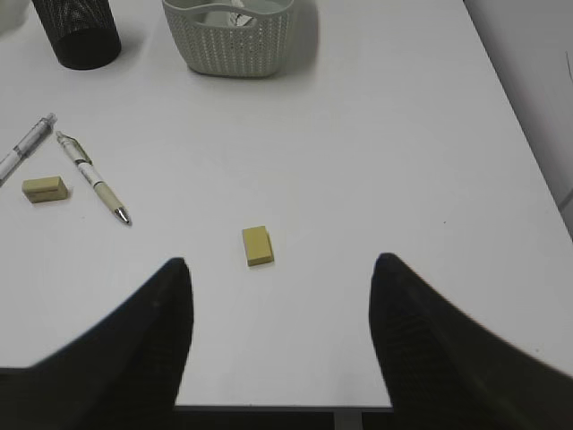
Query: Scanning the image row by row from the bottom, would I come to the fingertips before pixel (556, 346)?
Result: No.
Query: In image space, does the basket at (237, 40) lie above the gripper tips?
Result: Yes.
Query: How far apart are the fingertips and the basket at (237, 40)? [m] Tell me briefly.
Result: From the fingertips, the distance to the basket at (237, 40) comes to 0.409m.
